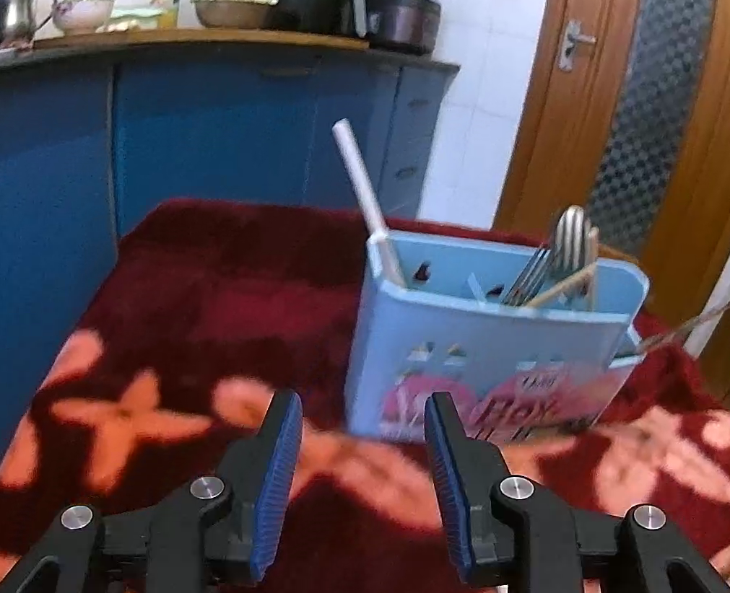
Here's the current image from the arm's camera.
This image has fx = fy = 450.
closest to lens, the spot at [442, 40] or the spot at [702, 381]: the spot at [702, 381]
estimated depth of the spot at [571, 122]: 51 in
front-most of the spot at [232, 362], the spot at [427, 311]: the spot at [427, 311]
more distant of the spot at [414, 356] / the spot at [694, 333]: the spot at [694, 333]
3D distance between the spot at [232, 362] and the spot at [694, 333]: 64 in
